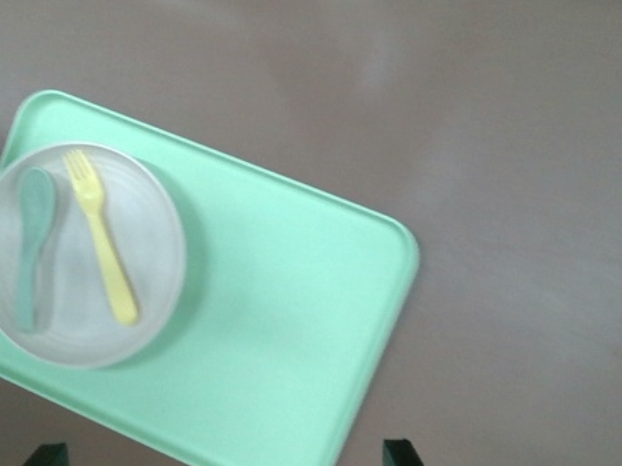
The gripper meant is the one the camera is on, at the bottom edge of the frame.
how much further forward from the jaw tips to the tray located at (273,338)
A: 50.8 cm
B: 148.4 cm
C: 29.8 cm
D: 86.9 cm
C
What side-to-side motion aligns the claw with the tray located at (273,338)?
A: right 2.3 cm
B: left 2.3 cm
A
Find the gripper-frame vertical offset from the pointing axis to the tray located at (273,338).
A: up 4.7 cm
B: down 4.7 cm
B
